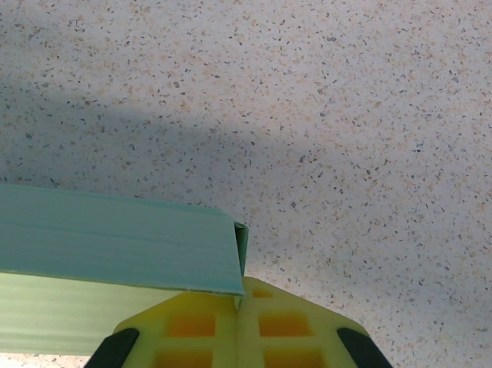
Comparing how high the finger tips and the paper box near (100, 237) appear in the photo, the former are lower.
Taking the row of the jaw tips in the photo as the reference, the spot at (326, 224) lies above it.
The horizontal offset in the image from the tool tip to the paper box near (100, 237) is 0.036 meters to the left.
